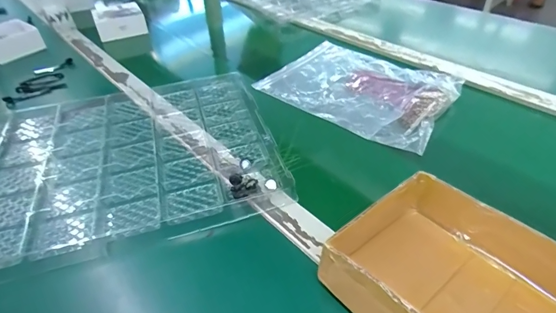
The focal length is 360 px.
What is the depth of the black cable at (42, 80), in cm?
67.1
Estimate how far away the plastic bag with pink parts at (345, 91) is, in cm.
61.1
